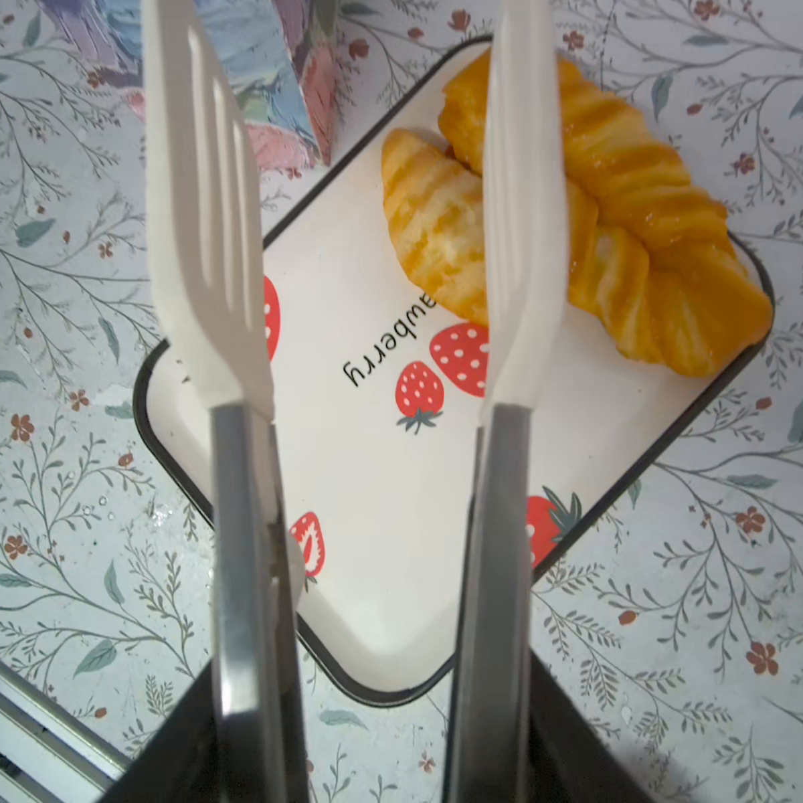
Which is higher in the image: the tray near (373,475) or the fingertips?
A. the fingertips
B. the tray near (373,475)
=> B
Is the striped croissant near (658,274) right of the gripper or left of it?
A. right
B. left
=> A
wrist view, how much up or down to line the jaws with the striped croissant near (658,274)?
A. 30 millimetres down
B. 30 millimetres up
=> B
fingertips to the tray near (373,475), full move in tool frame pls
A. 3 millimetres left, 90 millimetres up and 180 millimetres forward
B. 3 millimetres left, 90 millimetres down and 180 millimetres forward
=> B
